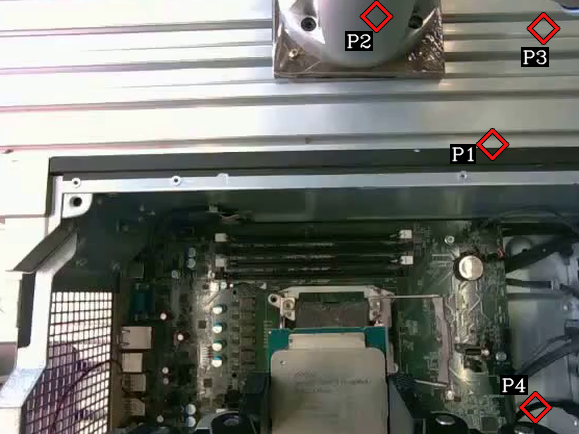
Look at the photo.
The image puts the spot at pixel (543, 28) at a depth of 39 centimeters.
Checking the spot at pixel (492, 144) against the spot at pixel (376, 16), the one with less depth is the spot at pixel (376, 16).
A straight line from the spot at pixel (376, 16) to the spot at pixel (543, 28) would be 19 centimeters long.
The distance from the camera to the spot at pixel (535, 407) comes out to 31 centimeters.
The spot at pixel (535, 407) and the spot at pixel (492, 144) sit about 22 centimeters from each other.
